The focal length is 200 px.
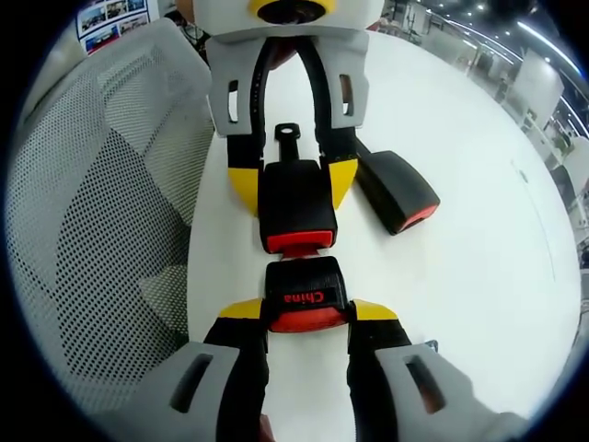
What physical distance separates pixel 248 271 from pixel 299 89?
0.279 m

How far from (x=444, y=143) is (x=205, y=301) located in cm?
34.7

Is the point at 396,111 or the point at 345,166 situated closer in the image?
the point at 345,166

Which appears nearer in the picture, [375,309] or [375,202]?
[375,309]

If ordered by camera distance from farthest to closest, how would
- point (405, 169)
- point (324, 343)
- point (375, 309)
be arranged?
1. point (405, 169)
2. point (324, 343)
3. point (375, 309)

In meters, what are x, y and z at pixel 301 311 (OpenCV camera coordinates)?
(0.001, 0.053, 0.106)

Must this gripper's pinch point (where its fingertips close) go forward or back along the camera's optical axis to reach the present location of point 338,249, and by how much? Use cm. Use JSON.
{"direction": "forward", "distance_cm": 2.6}

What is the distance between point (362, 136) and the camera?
210mm

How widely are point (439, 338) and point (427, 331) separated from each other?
0.057ft

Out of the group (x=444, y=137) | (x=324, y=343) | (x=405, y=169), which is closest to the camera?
(x=324, y=343)

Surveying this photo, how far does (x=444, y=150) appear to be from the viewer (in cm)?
20.7

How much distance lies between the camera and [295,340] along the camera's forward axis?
11.9 cm

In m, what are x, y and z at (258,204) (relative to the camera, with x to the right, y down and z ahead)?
(-0.030, -0.012, 0.138)

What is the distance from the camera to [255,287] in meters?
0.136

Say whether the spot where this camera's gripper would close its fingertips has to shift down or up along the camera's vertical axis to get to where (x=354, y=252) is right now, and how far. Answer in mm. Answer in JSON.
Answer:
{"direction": "up", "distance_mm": 37}

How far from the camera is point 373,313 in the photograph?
8.9 centimetres

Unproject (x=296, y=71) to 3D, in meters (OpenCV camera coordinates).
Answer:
(-0.006, -0.298, 0.302)

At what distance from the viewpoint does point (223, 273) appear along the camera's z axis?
14.1 centimetres

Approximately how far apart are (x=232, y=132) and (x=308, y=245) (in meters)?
0.090

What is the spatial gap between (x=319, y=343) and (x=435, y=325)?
0.103 m

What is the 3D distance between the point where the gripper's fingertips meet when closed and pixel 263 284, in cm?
3.6

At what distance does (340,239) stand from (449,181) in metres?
0.169

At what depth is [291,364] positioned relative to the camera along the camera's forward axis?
11.0 centimetres

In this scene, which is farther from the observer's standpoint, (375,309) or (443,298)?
(443,298)

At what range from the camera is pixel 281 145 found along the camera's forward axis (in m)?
0.188

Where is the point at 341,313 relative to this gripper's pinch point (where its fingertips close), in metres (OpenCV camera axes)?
(0.021, -0.007, -0.019)

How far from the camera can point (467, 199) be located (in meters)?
0.178
